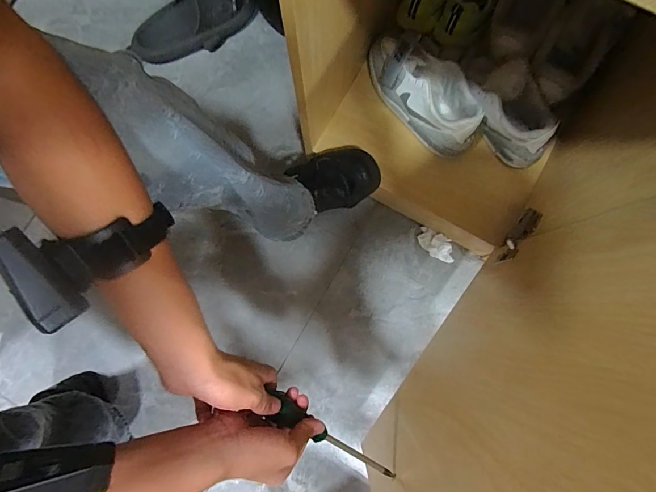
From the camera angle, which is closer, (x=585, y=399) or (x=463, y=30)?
(x=585, y=399)

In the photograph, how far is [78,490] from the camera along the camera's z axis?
0.263m

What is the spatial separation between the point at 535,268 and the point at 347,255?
37.0 cm

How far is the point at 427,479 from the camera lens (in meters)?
0.377

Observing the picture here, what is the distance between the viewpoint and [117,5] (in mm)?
875

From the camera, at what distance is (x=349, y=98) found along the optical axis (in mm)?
713

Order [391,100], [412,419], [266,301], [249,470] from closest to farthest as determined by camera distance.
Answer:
[249,470]
[412,419]
[391,100]
[266,301]

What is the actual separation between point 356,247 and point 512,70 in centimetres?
40.0

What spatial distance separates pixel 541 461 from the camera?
26.0cm

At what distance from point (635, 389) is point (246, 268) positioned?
2.094 feet

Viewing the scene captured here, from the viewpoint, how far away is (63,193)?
0.795ft

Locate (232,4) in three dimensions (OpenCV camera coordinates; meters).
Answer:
(-0.198, -0.500, 0.798)

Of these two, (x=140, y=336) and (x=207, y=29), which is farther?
(x=207, y=29)

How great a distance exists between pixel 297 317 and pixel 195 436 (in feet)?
1.357

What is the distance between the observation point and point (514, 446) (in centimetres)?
29.4

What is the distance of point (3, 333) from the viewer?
750mm

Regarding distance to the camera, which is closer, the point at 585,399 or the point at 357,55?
the point at 585,399

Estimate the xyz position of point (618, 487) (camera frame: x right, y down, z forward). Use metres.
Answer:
(0.151, 0.126, 0.201)

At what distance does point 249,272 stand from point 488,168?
19.30 inches

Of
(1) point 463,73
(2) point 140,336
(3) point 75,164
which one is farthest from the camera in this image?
(1) point 463,73

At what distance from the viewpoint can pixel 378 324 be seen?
74.8cm

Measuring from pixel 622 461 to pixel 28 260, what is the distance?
1.222ft

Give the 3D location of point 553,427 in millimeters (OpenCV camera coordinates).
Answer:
(158, 128, 271)
